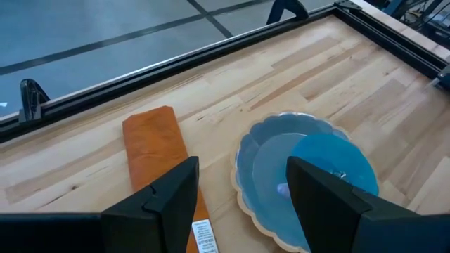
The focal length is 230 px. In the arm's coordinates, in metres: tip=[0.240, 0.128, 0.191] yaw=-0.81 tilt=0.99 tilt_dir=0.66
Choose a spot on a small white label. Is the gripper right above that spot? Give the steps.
Small white label: pixel (205, 234)
Spot straight below the gripper: (212, 241)
Gap right in the picture: about -0.008 m
Gap up in the picture: about 0.008 m
Picture right, in the arm's axes = (cos(yaw), sin(yaw)) = (cos(-0.81), sin(-0.81)) = (0.689, -0.724)
Picture up, in the arm's axes = (-sin(yaw), cos(yaw)) = (0.724, 0.689)
Move = gap right * picture right + gap up * picture up = -0.008 * (0.689, -0.724) + 0.008 * (0.724, 0.689) = (0.000, 0.011) m
Target = tip + move = (0.240, 0.128) + (0.000, 0.011) = (0.240, 0.139) m
Length of the move = sqrt(0.000^2 + 0.011^2) = 0.011 m
Lined up (within 0.02 m)? 0.011 < 0.02, so yes
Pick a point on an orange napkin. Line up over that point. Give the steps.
Orange napkin: pixel (157, 152)
Spot straight below the gripper: (212, 241)
Gap right in the picture: about -0.078 m
Gap up in the picture: about 0.108 m
Picture right, in the arm's axes = (cos(yaw), sin(yaw)) = (cos(-0.81), sin(-0.81)) = (0.689, -0.724)
Picture up, in the arm's axes = (-sin(yaw), cos(yaw)) = (0.724, 0.689)
Move = gap right * picture right + gap up * picture up = -0.078 * (0.689, -0.724) + 0.108 * (0.724, 0.689) = (0.024, 0.131) m
Target = tip + move = (0.240, 0.128) + (0.024, 0.131) = (0.264, 0.259) m
Length of the move = sqrt(0.024^2 + 0.131^2) = 0.133 m
Already lined up (within 0.02 m)? 0.133 >= 0.02, so no
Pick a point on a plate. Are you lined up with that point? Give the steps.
Plate: pixel (269, 143)
Spot straight below the gripper: (212, 241)
Gap right in the picture: about 0.086 m
Gap up in the picture: about 0.146 m
Picture right, in the arm's axes = (cos(yaw), sin(yaw)) = (cos(-0.81), sin(-0.81)) = (0.689, -0.724)
Picture up, in the arm's axes = (-sin(yaw), cos(yaw)) = (0.724, 0.689)
Move = gap right * picture right + gap up * picture up = 0.086 * (0.689, -0.724) + 0.146 * (0.724, 0.689) = (0.165, 0.038) m
Target = tip + move = (0.240, 0.128) + (0.165, 0.038) = (0.405, 0.166) m
Length of the move = sqrt(0.165^2 + 0.038^2) = 0.169 m
Lined up (within 0.02 m)? 0.169 >= 0.02, so no
